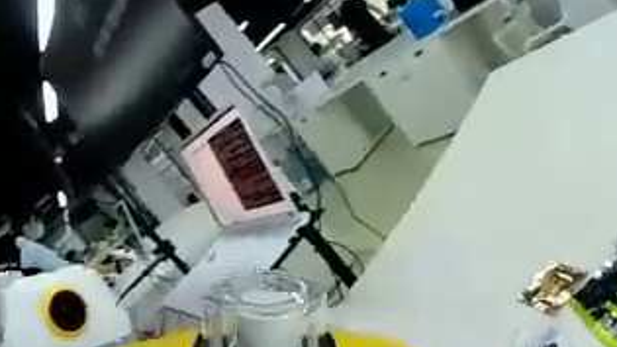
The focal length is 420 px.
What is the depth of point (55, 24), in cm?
82.6
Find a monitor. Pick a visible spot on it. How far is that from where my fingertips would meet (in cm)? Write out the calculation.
Where the fingertips would meet: pixel (300, 321), depth ≈ 12.8 cm
Monitor: pixel (243, 189), depth ≈ 84.9 cm
Forward = object depth - fingertip depth = 84.9 - 12.8 = 72.1 cm
Right of the fingertips ≈ -5.7 cm
Down from the fingertips ≈ 2.1 cm
Distance = √(forward² + right² + down²) = √(72.1² + (-5.7)² + 2.1²) = 72.4 cm
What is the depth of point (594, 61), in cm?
64.9
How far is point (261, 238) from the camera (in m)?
0.82
